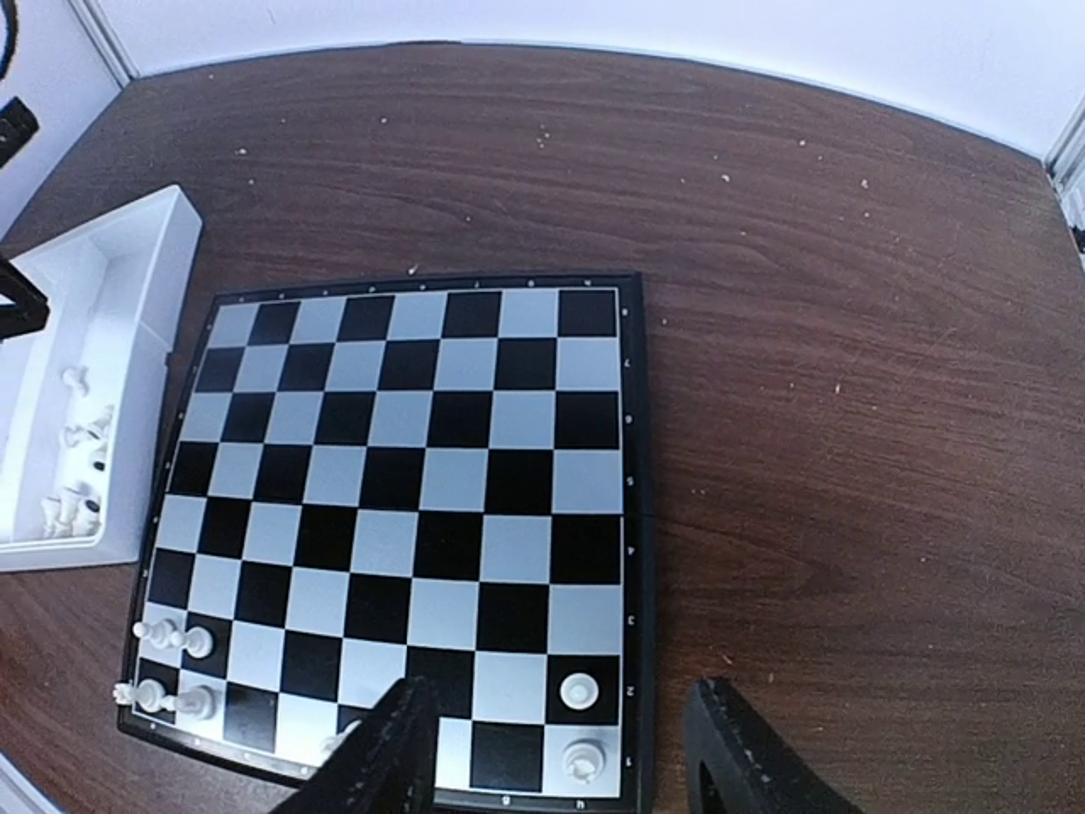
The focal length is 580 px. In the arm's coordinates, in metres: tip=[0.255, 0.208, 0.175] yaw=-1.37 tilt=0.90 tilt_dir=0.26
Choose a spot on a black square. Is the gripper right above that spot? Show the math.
Black square: pixel (517, 473)
Spot straight below the gripper: (586, 693)
Offset right in the picture ~ -0.030 m
Offset up in the picture ~ 0.101 m
Picture right, in the arm's axes = (cos(yaw), sin(yaw)) = (cos(-1.37), sin(-1.37)) = (0.199, -0.980)
Picture up, in the arm's axes = (-sin(yaw), cos(yaw)) = (0.980, 0.199)
Move = offset right * picture right + offset up * picture up = -0.030 * (0.199, -0.980) + 0.101 * (0.980, 0.199) = (0.093, 0.049) m
Target = tip + move = (0.255, 0.208) + (0.093, 0.049) = (0.348, 0.257) m
Length of the move = sqrt(0.093**2 + 0.049**2) = 0.105 m
Lined up (within 0.02 m)? 0.105 >= 0.02, so no
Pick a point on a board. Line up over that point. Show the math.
Board: pixel (404, 487)
Spot straight below the gripper: (586, 693)
Offset right in the picture ~ -0.086 m
Offset up in the picture ~ 0.095 m
Picture right, in the arm's axes = (cos(yaw), sin(yaw)) = (cos(-1.37), sin(-1.37)) = (0.199, -0.980)
Picture up, in the arm's axes = (-sin(yaw), cos(yaw)) = (0.980, 0.199)
Move = offset right * picture right + offset up * picture up = -0.086 * (0.199, -0.980) + 0.095 * (0.980, 0.199) = (0.076, 0.103) m
Target = tip + move = (0.255, 0.208) + (0.076, 0.103) = (0.331, 0.311) m
Length of the move = sqrt(0.076**2 + 0.103**2) = 0.128 m
Lined up before the move (within 0.02 m)? 0.128 >= 0.02, so no
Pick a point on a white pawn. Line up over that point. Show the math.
White pawn: pixel (197, 643)
Spot straight below the gripper: (586, 693)
Offset right in the picture ~ -0.193 m
Offset up in the picture ~ 0.008 m
Picture right, in the arm's axes = (cos(yaw), sin(yaw)) = (cos(-1.37), sin(-1.37)) = (0.199, -0.980)
Picture up, in the arm's axes = (-sin(yaw), cos(yaw)) = (0.980, 0.199)
Move = offset right * picture right + offset up * picture up = -0.193 * (0.199, -0.980) + 0.008 * (0.980, 0.199) = (-0.031, 0.191) m
Target = tip + move = (0.255, 0.208) + (-0.031, 0.191) = (0.224, 0.399) m
Length of the move = sqrt((-0.031)**2 + 0.191**2) = 0.193 m
Lined up before the move (within 0.02 m)? 0.193 >= 0.02, so no
